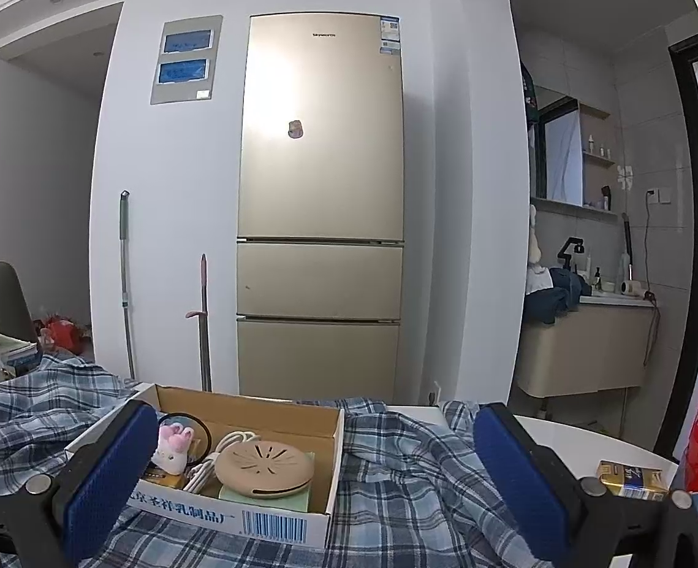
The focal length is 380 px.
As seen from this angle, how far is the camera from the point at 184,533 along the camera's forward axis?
0.752ft

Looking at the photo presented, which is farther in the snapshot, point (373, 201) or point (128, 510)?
point (373, 201)

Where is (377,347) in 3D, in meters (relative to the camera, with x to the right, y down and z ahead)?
(0.095, 0.206, 1.217)

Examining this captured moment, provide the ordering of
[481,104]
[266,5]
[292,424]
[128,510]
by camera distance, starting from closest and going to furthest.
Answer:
1. [128,510]
2. [292,424]
3. [481,104]
4. [266,5]

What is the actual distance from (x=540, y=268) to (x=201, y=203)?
149.0 cm

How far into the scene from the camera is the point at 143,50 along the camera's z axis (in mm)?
1505

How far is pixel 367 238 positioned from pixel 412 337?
2.476 ft

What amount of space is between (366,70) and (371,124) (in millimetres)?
198

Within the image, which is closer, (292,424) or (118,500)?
(118,500)

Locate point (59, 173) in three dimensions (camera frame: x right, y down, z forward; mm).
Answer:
(-2613, -1051, 2586)

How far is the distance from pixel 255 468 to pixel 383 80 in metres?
1.20

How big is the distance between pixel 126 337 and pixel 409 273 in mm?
1439

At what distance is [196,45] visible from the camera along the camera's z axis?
152.9 centimetres

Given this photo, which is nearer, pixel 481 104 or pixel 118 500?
pixel 118 500

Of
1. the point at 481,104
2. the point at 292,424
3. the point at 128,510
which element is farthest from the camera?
the point at 481,104

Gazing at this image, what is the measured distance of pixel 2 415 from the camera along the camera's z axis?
28.7cm

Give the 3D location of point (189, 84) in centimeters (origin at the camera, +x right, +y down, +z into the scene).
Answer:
(-76.1, -99.7, 155.4)

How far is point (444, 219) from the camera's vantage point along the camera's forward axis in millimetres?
1578

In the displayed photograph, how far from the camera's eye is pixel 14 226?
6.812 ft

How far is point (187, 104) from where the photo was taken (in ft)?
5.14

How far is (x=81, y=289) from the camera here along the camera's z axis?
3.04 meters

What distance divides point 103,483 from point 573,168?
220.1 centimetres

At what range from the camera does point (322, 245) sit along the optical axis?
3.845 feet
